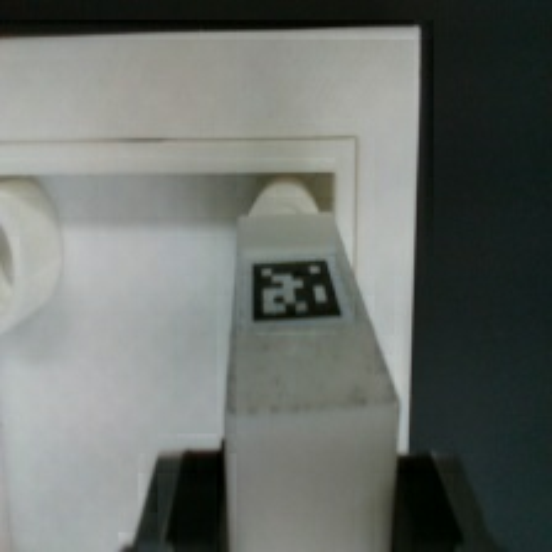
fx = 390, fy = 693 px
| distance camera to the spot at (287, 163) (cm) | 14 |
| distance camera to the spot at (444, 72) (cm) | 16 |
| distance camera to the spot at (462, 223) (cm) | 16 |
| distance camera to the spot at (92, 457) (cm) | 18 |
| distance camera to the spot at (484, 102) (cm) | 16 |
